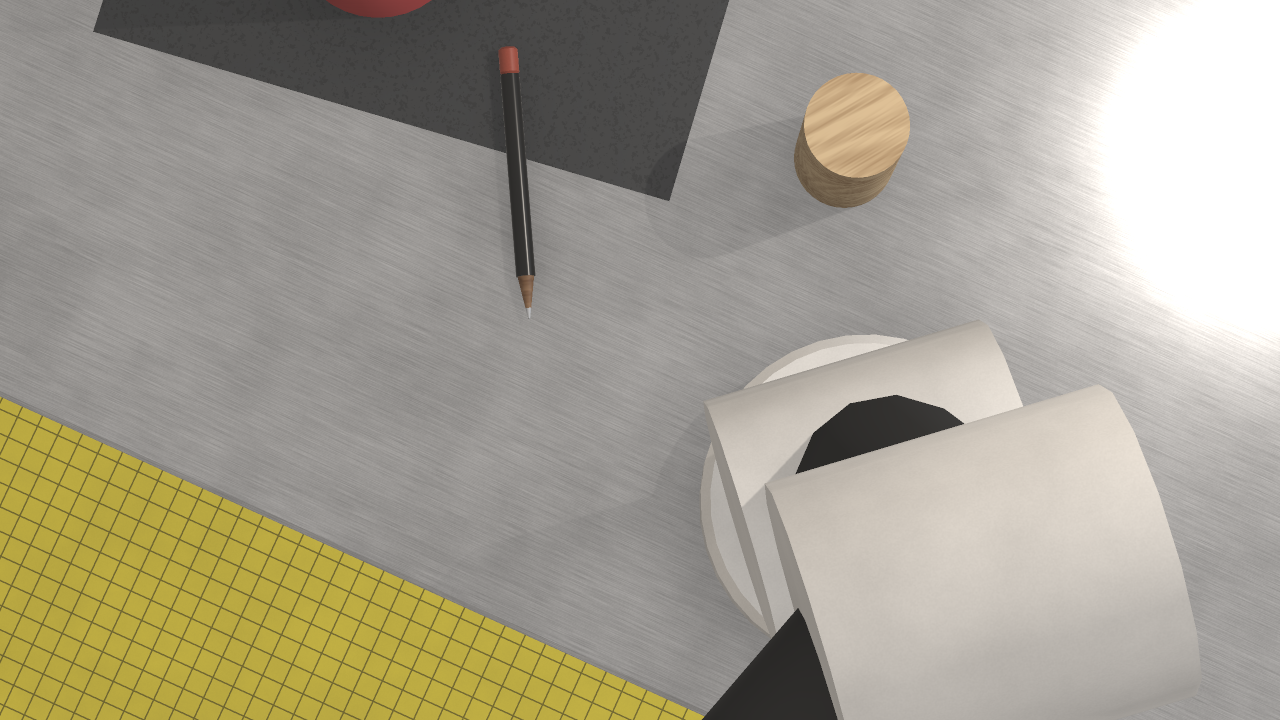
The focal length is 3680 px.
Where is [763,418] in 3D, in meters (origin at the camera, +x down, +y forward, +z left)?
(0.023, 1.422, -0.048)

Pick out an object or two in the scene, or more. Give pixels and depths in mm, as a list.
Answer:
- cylinder [851, 139]: 1491 mm

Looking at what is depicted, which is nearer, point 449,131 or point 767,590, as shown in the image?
point 767,590

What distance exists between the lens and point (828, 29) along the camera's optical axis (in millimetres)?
1586

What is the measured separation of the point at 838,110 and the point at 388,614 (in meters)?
0.84

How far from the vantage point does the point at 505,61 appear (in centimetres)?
157.5

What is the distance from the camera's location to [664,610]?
1.56 meters

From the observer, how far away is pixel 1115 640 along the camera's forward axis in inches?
45.44

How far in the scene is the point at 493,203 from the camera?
1578 millimetres

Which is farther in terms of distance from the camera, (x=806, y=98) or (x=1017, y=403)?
(x=806, y=98)

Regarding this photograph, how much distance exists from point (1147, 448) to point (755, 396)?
21.8 centimetres

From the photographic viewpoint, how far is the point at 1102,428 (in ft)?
3.83

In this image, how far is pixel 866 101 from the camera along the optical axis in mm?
1493

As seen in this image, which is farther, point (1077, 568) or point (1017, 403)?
point (1017, 403)

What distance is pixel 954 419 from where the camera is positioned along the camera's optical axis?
136.7cm

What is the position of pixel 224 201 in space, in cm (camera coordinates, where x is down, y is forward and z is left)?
(-6.8, 157.7, 17.8)

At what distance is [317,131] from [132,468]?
730 millimetres

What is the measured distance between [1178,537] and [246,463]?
15.68 inches
